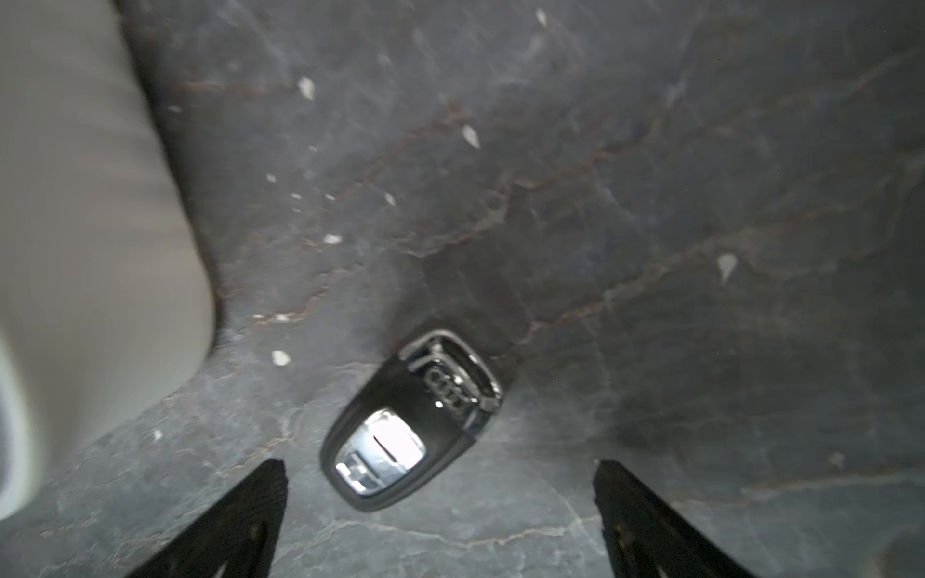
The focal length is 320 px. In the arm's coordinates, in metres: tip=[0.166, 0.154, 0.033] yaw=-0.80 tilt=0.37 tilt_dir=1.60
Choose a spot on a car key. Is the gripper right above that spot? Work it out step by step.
Car key: at (425, 406)
Where the gripper would land: (457, 445)
Error right in the picture ≈ -0.010 m
Error up in the picture ≈ 0.013 m
Picture right, in the arm's axes = (cos(yaw), sin(yaw)) = (cos(-0.80), sin(-0.80)) = (0.697, -0.717)
Picture up, in the arm's axes = (-sin(yaw), cos(yaw)) = (0.717, 0.697)
Move = error right * picture right + error up * picture up = -0.010 * (0.697, -0.717) + 0.013 * (0.717, 0.697) = (0.002, 0.016) m
New position = tip + move = (0.166, 0.154) + (0.002, 0.016) = (0.168, 0.170) m
Length of the move = sqrt(0.002^2 + 0.016^2) = 0.016 m
Lined up (within 0.02 m)? 0.016 < 0.02, so yes
